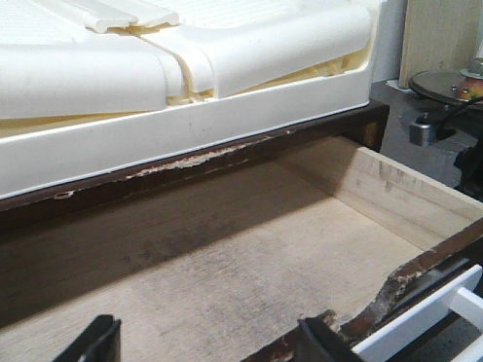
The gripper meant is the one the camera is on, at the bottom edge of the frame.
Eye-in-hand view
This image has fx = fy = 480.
Quick one: depth of the drawer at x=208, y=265? Roughly is fine.

33 centimeters

